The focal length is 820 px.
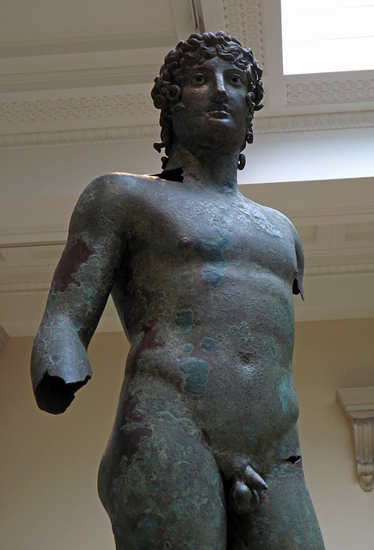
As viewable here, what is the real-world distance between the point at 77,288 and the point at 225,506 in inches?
29.5

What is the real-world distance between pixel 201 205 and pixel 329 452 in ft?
25.4

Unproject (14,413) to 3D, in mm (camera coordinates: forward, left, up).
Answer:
(10500, 2223, -1786)

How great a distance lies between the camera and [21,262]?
10.1 m

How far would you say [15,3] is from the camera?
24.3ft

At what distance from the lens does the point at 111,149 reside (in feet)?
27.2

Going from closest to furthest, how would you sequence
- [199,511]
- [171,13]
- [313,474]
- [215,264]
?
[199,511] → [215,264] → [171,13] → [313,474]

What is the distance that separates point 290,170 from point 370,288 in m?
3.02

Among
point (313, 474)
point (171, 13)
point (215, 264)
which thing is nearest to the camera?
point (215, 264)

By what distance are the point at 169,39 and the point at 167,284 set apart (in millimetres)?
5929

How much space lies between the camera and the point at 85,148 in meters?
8.30

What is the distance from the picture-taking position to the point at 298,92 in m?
8.03

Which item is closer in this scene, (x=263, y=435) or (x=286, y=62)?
(x=263, y=435)

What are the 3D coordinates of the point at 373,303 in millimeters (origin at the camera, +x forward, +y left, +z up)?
(10609, -2425, -374)

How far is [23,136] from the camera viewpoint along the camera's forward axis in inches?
328

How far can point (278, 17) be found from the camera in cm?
730

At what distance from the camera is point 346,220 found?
9.07 meters

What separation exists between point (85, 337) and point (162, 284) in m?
0.27

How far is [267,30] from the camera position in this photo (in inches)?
292

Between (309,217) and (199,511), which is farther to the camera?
(309,217)

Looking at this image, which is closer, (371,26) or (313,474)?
(371,26)

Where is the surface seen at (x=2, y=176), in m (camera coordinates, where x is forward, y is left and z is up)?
(8.17, 1.85, 0.99)

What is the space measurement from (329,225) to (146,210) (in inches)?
288
